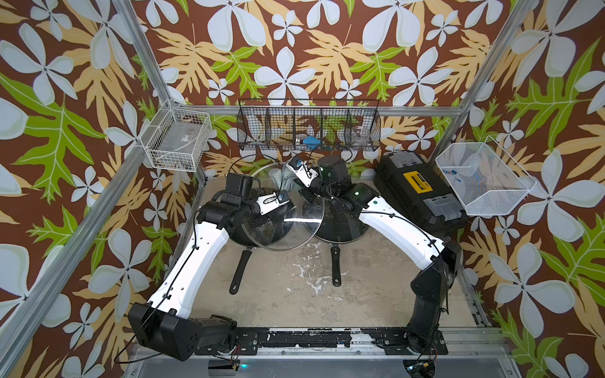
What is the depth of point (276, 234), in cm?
93.9
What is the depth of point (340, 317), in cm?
80.9
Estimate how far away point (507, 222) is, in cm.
75.2
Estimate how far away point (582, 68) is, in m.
0.545
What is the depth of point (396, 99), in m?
0.928
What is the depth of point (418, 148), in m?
1.126
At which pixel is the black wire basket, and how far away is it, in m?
(339, 125), 0.989 m
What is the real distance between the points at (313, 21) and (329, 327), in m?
1.004
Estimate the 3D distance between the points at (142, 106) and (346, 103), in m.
0.753
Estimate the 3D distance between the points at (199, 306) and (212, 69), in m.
0.860
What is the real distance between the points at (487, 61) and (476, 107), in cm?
16.2
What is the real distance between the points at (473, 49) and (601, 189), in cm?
58.0
